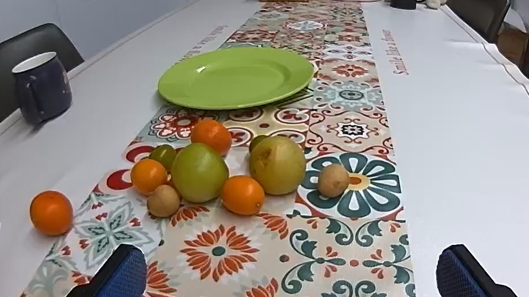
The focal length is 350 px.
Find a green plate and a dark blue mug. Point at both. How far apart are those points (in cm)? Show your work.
Green plate: pixel (236, 76), depth ~ 51.0 cm
Dark blue mug: pixel (41, 86), depth ~ 40.0 cm
Gap in the image plane ~ 27.0 cm
Depth gap = 51.0 - 40.0 = 11.0 cm
Straight-line distance = sqrt(gap in the image plane**2 + depth gap**2) = sqrt(27.0**2 + 11.0**2) = 29.2 cm
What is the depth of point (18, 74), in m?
0.380
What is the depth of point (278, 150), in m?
0.278
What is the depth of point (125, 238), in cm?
25.5
